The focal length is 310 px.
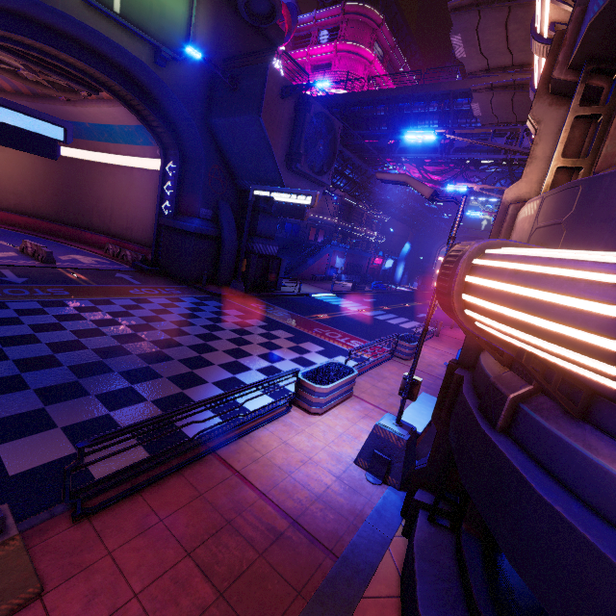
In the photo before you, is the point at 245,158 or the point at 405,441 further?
the point at 245,158

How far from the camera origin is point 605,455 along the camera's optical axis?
221cm

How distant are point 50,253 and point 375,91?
29195 mm

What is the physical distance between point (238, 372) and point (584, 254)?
9586 millimetres

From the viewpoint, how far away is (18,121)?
39.3 feet

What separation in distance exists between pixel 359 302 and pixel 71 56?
2547cm

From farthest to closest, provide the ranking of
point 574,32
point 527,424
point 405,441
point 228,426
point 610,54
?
point 228,426 → point 405,441 → point 574,32 → point 610,54 → point 527,424

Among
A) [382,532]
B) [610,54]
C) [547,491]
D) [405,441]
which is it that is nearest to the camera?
[547,491]

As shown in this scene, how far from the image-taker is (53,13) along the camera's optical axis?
13.7 m

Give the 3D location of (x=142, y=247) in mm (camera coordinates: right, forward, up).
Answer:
(-13775, 25703, 5020)

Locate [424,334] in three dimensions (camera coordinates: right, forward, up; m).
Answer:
(2.35, 6.20, -0.53)

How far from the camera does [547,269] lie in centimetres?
194

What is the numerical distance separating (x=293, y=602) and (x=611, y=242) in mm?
5099

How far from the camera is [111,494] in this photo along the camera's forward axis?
4.84m

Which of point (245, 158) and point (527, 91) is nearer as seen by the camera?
point (527, 91)

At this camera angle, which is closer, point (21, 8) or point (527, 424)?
point (527, 424)

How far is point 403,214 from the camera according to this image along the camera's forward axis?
1721 inches

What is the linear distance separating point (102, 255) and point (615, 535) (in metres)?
31.1

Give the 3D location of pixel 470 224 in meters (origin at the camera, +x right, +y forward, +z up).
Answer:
(30.01, 57.00, 15.41)

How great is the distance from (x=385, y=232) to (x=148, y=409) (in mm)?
64082

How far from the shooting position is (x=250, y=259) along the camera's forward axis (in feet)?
74.0

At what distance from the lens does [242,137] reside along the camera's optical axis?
19281 millimetres

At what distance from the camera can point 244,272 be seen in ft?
75.4
